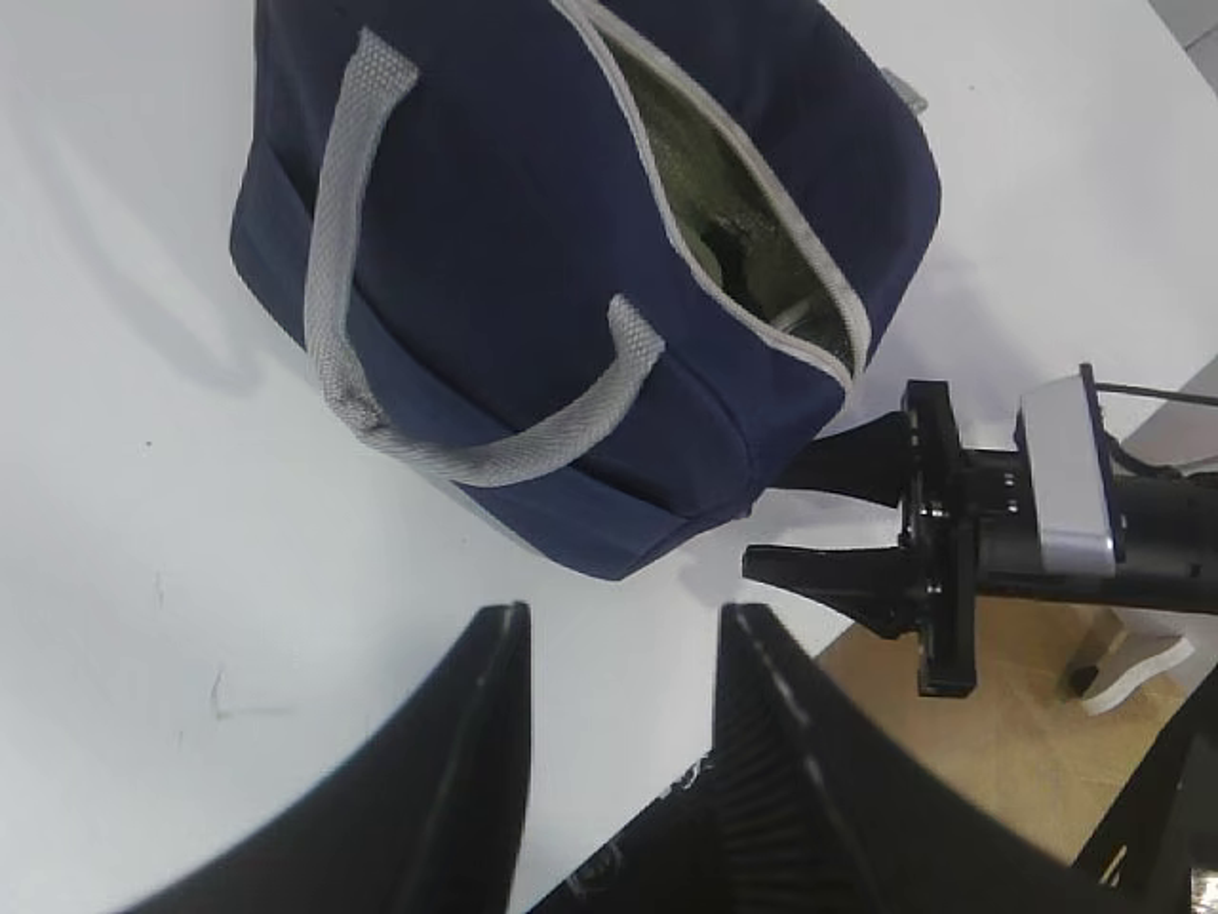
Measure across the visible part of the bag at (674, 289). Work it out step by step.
True size: about 27.9 cm
Edges: (252, 289), (903, 289)
Size in pixels = 903 - 252 = 651 px
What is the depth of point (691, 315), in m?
0.287
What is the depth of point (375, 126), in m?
0.266
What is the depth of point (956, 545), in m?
0.317
